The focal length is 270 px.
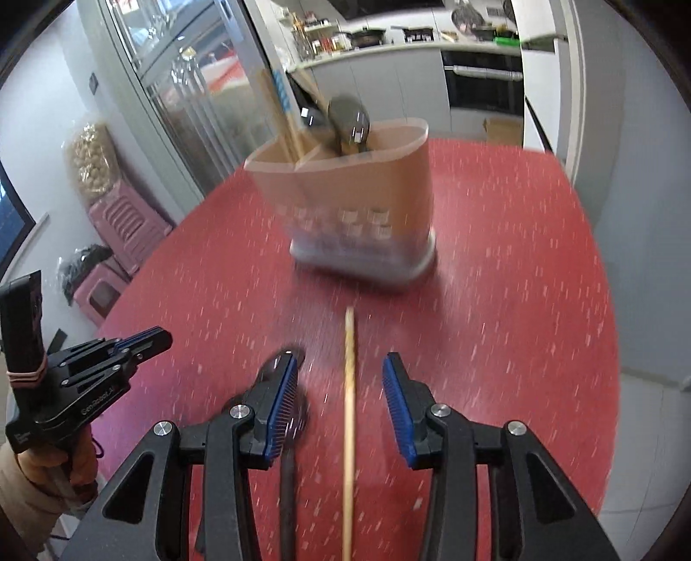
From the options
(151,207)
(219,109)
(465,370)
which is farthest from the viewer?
(151,207)

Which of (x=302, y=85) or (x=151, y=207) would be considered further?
(x=151, y=207)

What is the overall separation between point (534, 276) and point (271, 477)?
0.29 metres

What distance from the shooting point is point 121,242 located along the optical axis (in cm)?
105.6

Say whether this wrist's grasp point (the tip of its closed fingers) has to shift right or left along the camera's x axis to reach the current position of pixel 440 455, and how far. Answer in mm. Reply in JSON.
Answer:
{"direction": "right", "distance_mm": 28}

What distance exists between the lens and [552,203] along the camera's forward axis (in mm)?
252

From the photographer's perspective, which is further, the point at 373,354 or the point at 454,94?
the point at 454,94

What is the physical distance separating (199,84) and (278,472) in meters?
0.95

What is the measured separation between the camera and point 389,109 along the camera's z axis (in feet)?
5.19

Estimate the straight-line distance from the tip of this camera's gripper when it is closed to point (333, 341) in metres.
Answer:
0.10

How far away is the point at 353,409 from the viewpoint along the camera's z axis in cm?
18.4

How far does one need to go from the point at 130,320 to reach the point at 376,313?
1.355ft

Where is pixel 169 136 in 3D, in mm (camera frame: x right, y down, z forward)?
(-697, -652, 791)

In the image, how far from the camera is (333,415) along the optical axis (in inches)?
7.47

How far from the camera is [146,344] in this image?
176 millimetres

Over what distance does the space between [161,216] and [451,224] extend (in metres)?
1.57

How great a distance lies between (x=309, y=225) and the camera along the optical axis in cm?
22.2

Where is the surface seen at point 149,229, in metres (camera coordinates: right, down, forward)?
(-1.053, -0.358, 1.180)

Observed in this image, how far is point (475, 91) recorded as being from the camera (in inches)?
44.89

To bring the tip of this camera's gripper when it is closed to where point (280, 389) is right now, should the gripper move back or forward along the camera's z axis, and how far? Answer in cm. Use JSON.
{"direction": "back", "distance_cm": 3.7}

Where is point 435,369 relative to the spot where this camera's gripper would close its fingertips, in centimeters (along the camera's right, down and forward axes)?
(7.4, 2.1, 6.0)

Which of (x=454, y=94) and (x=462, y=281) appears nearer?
(x=462, y=281)

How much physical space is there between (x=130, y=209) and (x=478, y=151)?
1536mm

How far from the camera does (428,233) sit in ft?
0.67

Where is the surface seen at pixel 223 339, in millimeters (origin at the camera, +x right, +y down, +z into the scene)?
(-125, 50, 269)

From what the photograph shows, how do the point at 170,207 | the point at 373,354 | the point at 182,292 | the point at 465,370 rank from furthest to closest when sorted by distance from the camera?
the point at 170,207, the point at 182,292, the point at 373,354, the point at 465,370

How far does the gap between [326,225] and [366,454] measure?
17.8 centimetres
